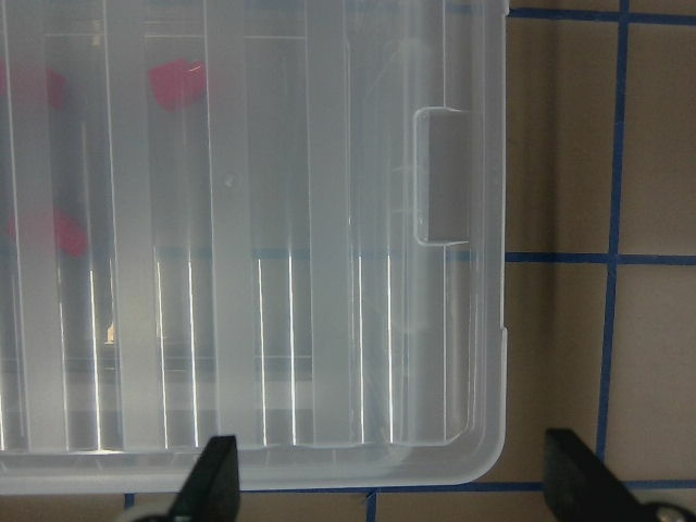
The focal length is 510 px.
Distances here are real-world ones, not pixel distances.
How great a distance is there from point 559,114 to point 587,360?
9.89 inches

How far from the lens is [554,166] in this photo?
0.505 metres

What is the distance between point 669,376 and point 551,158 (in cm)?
26.1

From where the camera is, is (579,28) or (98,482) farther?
(579,28)

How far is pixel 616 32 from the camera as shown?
1.637ft

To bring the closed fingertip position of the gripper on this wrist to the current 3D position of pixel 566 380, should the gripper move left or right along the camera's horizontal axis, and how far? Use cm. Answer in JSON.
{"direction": "right", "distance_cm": 21.0}

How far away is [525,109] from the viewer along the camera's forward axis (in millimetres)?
500

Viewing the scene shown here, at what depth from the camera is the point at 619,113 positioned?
1.656ft

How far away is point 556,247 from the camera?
511mm

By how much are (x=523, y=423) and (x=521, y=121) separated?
30.7 cm

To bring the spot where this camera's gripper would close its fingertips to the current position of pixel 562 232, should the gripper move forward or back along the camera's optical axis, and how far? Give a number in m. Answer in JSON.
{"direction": "forward", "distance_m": 0.350}

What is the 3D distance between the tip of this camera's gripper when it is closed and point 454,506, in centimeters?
42.4

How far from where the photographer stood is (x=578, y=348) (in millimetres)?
519

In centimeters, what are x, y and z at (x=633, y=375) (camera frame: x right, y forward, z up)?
(29.4, 52.4, -11.9)

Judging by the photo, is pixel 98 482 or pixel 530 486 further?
pixel 530 486

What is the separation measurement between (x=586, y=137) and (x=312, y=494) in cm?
45.4

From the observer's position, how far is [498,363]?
1.056ft

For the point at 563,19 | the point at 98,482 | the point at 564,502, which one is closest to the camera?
the point at 564,502

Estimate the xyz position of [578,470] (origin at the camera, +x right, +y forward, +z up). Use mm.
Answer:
(56, 123, -51)

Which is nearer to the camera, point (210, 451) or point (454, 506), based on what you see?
point (210, 451)

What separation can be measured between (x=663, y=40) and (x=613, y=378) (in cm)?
34.6

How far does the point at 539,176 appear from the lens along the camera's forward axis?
0.505 meters

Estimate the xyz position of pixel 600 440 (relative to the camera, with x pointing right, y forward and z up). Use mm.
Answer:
(262, 527, -188)

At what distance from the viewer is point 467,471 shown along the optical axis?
324 millimetres

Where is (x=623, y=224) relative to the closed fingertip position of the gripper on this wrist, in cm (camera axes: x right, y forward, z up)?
(26.6, 35.3, 9.5)

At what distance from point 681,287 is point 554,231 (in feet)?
0.488

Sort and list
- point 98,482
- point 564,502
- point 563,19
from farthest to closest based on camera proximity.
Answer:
point 563,19, point 98,482, point 564,502
